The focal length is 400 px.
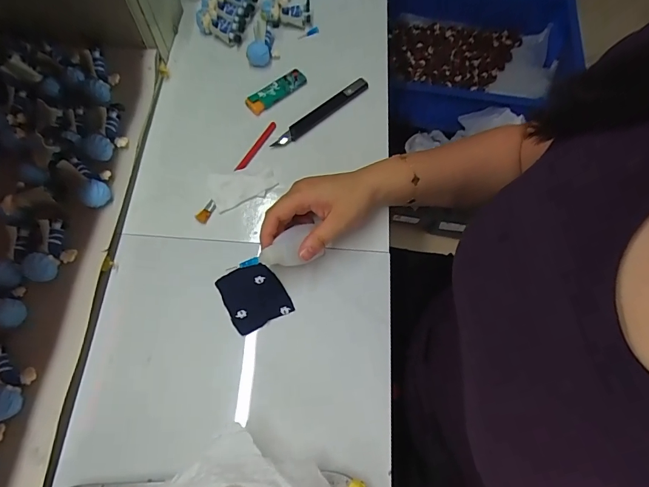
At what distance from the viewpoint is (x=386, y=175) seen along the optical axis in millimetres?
382

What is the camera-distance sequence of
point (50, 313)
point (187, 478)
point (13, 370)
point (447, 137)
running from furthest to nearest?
point (447, 137) → point (50, 313) → point (13, 370) → point (187, 478)

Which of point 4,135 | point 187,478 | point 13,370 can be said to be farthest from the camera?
point 4,135

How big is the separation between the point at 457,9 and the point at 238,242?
1025mm

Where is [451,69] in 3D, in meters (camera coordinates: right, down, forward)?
(0.330, -0.452, 1.029)

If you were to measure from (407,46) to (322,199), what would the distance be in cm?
88.9

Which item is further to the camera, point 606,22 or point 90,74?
point 606,22

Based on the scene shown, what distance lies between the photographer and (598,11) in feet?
3.769

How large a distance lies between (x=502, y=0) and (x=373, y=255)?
102.7 cm

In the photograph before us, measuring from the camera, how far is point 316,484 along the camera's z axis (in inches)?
11.29

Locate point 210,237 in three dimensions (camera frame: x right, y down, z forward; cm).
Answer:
(-11.7, -0.7, 40.5)

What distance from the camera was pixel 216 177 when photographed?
1.370 ft

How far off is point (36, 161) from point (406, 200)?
1.216 ft

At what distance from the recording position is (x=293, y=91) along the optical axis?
1.583ft

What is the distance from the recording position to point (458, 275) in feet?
1.056

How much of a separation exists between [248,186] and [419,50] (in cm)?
86.6

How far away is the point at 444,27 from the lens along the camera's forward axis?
107.6 centimetres

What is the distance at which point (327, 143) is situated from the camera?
49.3 cm

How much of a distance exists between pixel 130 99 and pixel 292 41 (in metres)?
0.209

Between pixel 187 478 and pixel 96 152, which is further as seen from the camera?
pixel 96 152

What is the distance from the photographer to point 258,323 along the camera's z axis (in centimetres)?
37.1

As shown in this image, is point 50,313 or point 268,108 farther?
point 268,108

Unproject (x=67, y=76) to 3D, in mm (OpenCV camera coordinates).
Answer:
(-277, -180, 425)
